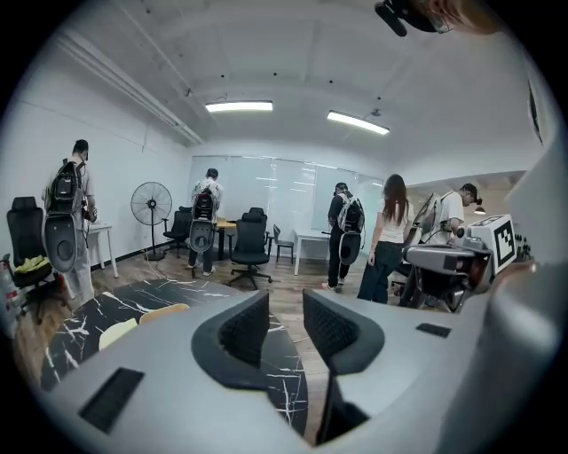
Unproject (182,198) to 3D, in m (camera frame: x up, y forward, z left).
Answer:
(0.704, 2.828, 2.552)

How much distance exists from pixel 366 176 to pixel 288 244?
2720 millimetres

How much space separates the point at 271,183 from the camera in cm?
301.0

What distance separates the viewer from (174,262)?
6.272 feet

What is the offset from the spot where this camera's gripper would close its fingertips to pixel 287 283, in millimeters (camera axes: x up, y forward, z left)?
(-832, 1860, -44)

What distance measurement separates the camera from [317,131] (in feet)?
9.532

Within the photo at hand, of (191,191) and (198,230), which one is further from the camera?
(191,191)

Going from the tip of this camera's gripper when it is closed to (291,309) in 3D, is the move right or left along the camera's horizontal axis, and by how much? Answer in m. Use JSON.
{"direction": "right", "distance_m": 0.072}

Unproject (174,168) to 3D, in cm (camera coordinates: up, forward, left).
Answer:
(135.3, 242.9, 254.9)

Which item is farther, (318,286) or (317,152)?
(317,152)

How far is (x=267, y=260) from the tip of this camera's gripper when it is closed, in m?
1.659

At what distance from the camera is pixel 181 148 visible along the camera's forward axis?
8.229 feet

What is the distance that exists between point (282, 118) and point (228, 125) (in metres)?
1.385

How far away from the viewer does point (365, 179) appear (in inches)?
122.64

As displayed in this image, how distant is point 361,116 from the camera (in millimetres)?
2290

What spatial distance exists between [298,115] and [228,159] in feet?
6.569

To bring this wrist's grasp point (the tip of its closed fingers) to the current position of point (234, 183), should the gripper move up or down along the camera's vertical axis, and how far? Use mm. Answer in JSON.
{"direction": "up", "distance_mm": 1048}

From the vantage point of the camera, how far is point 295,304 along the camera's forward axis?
58.30 inches

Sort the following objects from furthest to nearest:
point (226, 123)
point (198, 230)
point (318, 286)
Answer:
1. point (226, 123)
2. point (318, 286)
3. point (198, 230)

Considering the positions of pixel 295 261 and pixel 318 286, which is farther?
pixel 295 261

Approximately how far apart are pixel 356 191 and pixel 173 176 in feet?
14.610

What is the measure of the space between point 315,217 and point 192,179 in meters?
3.207

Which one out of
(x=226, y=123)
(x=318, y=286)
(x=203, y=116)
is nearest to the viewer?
(x=318, y=286)

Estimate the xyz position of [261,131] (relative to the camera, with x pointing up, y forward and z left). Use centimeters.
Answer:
(234.1, 286.7, 57.2)

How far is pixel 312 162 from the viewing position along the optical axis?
3010mm

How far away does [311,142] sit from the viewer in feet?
9.690

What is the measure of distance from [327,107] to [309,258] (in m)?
3.502
